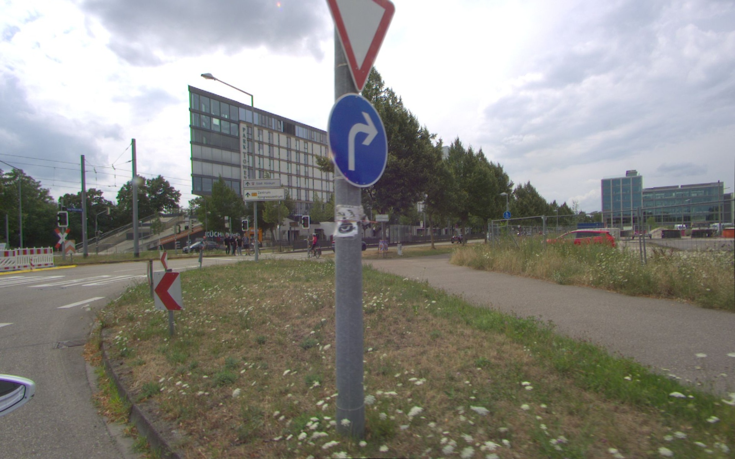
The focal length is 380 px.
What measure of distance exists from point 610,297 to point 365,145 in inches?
309

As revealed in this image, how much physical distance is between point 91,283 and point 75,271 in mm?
6260

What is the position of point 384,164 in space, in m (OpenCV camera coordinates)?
(0.13, -0.54, 2.91)

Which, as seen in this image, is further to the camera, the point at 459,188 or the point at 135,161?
the point at 459,188

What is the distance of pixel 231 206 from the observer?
58.2 m

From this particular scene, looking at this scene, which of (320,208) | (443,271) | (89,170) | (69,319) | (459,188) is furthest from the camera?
(320,208)

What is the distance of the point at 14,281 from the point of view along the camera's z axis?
1335 cm

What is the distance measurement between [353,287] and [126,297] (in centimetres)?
527

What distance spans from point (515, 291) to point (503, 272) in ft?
14.0

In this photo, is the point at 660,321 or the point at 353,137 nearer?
the point at 353,137

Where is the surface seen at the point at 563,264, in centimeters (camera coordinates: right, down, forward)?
(580, 81, 1116)

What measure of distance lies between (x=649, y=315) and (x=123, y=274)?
18009 millimetres

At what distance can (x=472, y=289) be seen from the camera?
10.1m

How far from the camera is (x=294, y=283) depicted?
1165cm

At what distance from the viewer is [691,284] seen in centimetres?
732

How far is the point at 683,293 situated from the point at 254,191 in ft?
64.9

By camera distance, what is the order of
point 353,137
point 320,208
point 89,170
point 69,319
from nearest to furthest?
point 353,137
point 69,319
point 89,170
point 320,208

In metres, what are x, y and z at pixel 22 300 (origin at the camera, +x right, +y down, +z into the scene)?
(-8.38, 1.48, 9.12)

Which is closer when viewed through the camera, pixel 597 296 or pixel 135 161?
pixel 597 296

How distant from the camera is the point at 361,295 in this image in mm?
8773

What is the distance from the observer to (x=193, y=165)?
70057mm

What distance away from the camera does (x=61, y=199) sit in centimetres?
7888

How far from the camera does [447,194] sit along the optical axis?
42.2 meters
